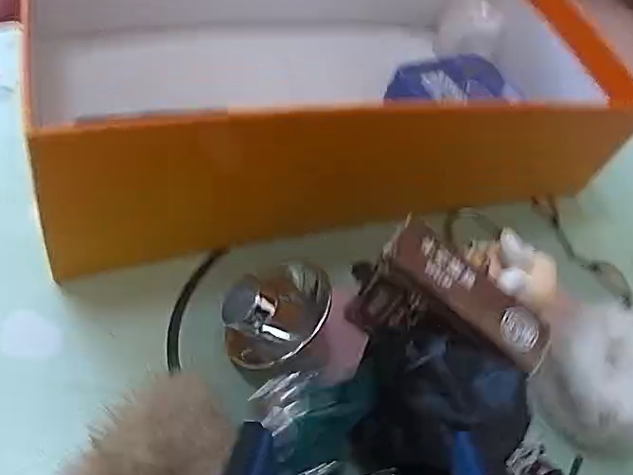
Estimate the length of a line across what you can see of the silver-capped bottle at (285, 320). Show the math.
Actual size ≈ 3.3 cm
Opposite edges: (223, 339), (331, 307)
Apparent size = sqrt((331 - 223)^2 + (339 - 307)^2) = 113 px
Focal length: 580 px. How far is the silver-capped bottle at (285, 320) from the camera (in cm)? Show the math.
Depth = focal length * actual size / apparent size = 580 * 3.3 / 113 = 16.9 cm
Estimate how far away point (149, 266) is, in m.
0.18
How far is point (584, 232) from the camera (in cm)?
26.3
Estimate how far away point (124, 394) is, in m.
0.16
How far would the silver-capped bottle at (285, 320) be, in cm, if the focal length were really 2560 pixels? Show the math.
Depth = focal length * actual size / apparent size = 2560 * 3.3 / 113 = 74.8 cm
